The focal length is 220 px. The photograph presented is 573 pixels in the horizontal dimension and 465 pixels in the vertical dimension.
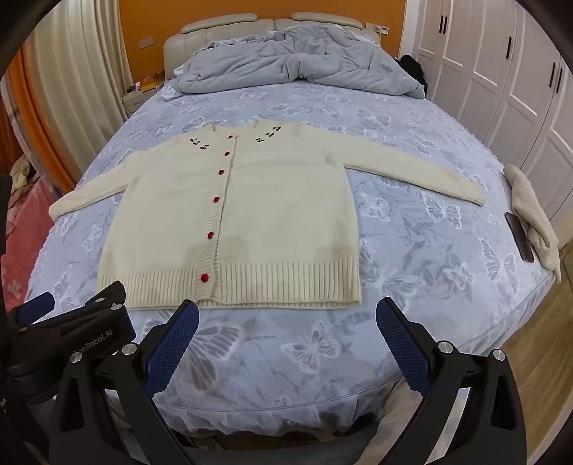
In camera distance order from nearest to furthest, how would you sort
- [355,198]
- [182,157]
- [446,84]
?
1. [355,198]
2. [182,157]
3. [446,84]

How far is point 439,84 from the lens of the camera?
131.7cm

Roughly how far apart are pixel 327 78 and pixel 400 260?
99.4 centimetres

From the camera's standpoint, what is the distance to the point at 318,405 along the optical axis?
222mm

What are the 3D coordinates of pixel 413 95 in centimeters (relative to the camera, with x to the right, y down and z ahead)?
(71.8, -83.1, 91.1)

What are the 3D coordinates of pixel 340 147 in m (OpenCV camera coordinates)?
(0.131, -0.232, 0.507)

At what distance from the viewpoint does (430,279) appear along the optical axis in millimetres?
304

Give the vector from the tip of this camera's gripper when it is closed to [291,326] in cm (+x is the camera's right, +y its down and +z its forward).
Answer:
(0.4, 7.7, 14.6)

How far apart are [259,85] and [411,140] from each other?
0.748 metres

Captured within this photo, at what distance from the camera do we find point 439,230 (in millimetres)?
365

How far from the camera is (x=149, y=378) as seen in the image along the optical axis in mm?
54

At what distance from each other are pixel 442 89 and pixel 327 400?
2.399 metres

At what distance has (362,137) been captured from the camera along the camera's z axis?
0.562 metres

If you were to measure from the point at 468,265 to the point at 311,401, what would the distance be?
364 mm

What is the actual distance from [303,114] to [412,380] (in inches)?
29.47

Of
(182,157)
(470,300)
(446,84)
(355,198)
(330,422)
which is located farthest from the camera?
(446,84)

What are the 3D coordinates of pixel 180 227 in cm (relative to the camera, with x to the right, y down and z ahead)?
(-19.4, -2.3, 36.9)

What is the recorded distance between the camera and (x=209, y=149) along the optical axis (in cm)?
51.8

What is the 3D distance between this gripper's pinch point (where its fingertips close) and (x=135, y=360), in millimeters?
92

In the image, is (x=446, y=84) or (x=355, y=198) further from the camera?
(x=446, y=84)

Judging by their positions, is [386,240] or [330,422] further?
[386,240]

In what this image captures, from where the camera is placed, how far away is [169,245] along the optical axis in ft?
1.137

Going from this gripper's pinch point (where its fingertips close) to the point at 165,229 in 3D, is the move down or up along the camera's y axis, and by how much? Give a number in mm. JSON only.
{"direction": "up", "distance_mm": 57}

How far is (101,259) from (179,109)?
0.722 m

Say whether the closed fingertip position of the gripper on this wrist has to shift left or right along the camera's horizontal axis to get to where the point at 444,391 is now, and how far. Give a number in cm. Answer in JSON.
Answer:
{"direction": "right", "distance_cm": 4.7}

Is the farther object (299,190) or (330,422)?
(299,190)

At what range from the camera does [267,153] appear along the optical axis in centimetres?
49.3
